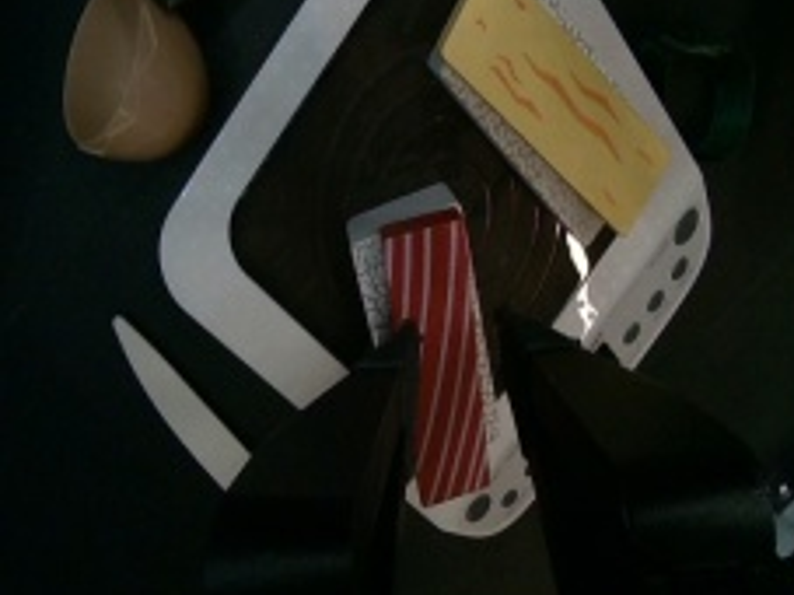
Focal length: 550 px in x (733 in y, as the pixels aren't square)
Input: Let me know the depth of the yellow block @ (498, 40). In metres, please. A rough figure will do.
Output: It's about 0.16 m away.
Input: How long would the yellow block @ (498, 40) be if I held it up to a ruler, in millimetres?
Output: I'd say 78 mm.
